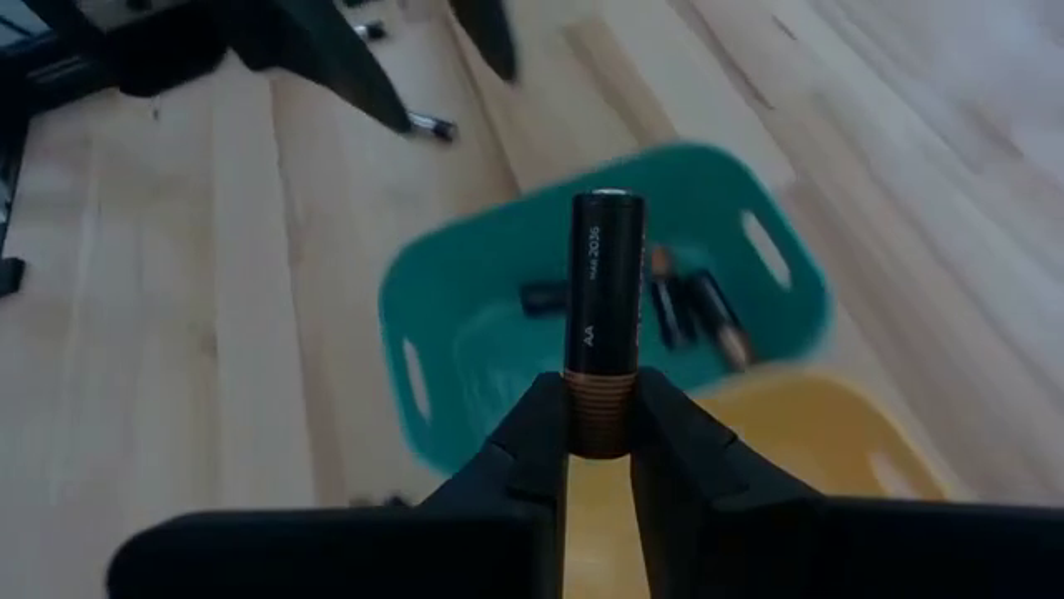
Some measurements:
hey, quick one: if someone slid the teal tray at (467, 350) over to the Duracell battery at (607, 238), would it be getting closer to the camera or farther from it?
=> closer
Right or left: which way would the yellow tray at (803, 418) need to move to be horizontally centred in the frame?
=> left
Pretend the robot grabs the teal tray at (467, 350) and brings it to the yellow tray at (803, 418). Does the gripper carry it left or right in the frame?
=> right
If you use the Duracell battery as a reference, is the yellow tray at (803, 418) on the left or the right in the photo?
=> right
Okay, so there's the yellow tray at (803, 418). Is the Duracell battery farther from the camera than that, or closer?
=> closer
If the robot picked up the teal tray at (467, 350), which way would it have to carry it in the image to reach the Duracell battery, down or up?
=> up
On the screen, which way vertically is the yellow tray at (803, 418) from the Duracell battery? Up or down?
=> down
